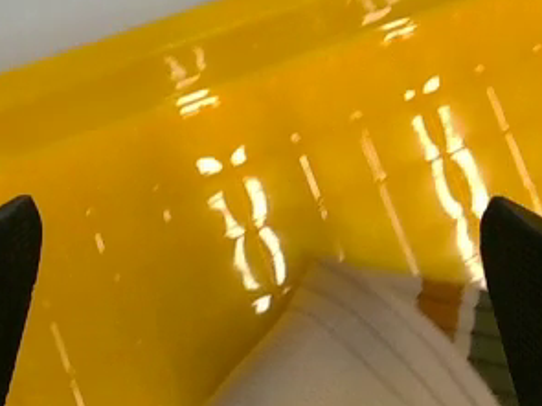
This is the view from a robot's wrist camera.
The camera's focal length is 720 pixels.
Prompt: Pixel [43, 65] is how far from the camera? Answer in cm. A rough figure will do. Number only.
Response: 21

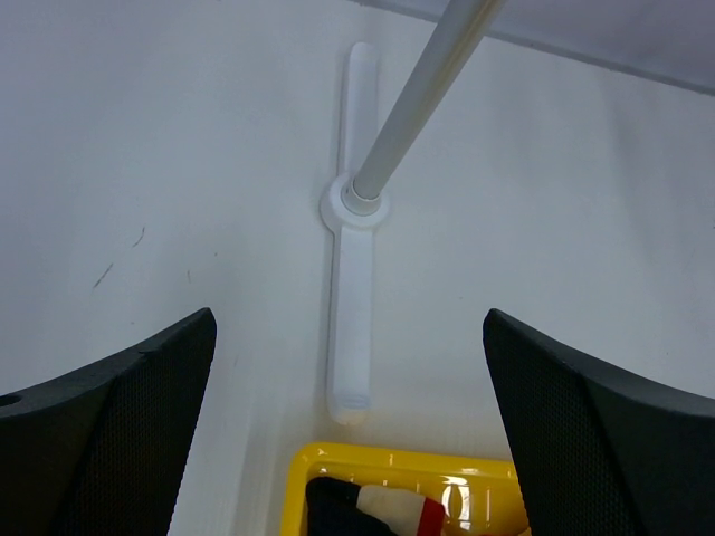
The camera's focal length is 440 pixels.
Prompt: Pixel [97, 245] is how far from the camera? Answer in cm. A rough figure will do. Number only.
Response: 35

